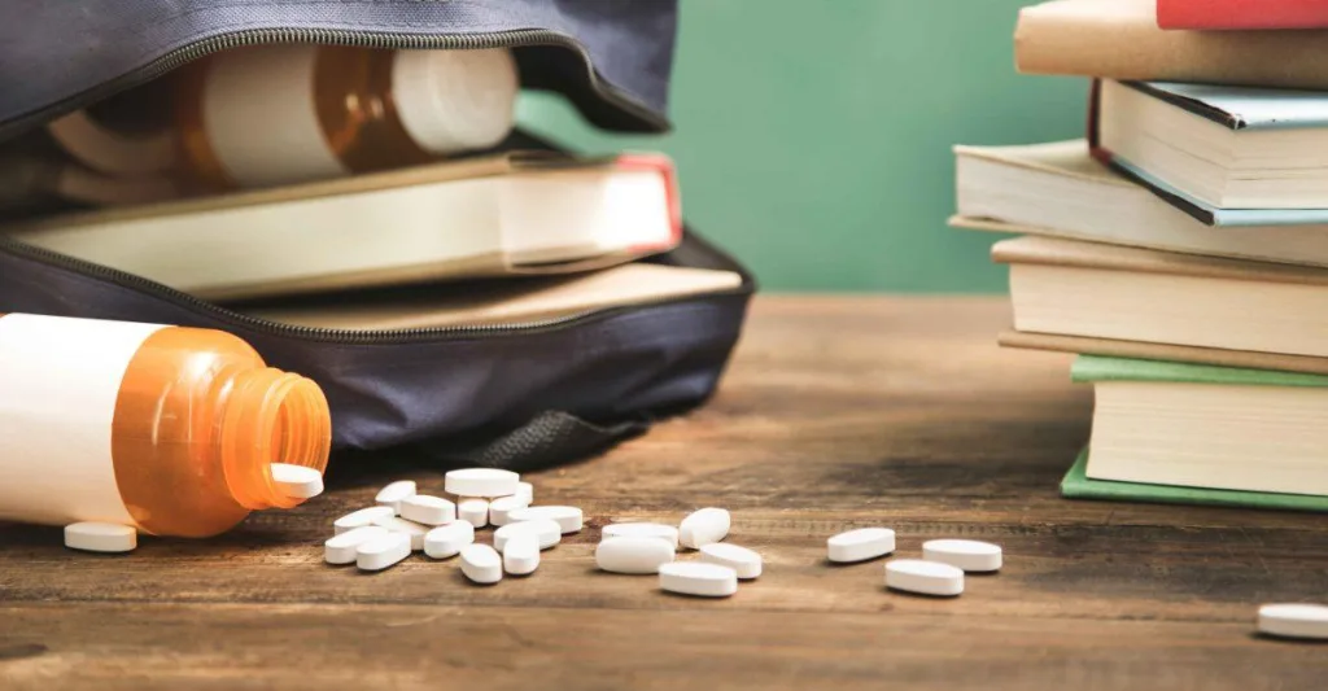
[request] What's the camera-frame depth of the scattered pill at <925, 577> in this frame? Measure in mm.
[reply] The scattered pill at <925, 577> sits about 475mm away.
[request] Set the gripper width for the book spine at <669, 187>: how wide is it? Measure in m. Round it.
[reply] 0.03m wide.
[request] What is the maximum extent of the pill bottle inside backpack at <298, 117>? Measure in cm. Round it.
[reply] Estimated 12cm.
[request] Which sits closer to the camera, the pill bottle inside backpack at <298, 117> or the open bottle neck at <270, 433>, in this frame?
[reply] The open bottle neck is closer to the camera.
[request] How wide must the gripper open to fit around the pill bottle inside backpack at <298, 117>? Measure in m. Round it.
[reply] Probably around 0.04m.
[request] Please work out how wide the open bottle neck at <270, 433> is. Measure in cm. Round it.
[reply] Somewhere near 3cm.
